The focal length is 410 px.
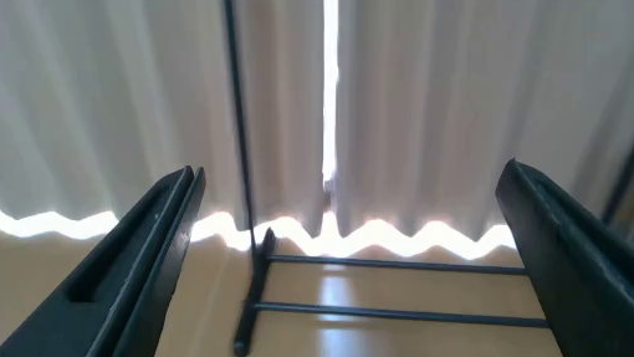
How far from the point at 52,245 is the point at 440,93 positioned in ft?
3.761

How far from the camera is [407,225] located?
1.123 metres

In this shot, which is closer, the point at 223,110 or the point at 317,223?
the point at 223,110

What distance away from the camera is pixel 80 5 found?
90.0cm

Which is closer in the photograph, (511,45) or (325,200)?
(511,45)

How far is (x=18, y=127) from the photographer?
108.0 cm

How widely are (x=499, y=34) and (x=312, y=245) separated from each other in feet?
2.267

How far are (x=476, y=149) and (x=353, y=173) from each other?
306 mm

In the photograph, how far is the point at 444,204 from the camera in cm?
111.5

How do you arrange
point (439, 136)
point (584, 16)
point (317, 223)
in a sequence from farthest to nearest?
point (317, 223) → point (439, 136) → point (584, 16)

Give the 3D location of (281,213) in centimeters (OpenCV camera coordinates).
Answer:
(-10.4, 10.0, 118.4)

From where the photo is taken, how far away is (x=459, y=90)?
937 millimetres

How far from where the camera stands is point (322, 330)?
3.046 feet

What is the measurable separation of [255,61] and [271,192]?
36.6 centimetres

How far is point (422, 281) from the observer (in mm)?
1043

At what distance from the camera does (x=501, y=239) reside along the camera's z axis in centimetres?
114.6

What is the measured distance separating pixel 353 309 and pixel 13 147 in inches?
39.85

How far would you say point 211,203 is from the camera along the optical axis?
1.194 meters

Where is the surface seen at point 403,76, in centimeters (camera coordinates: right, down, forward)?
(19.1, -22.6, 91.5)

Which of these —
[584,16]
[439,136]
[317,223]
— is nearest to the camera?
[584,16]

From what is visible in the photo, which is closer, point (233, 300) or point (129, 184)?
point (233, 300)

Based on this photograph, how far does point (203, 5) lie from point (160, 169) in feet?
1.521

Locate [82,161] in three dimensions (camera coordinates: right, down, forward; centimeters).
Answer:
(-64.3, -4.8, 112.2)
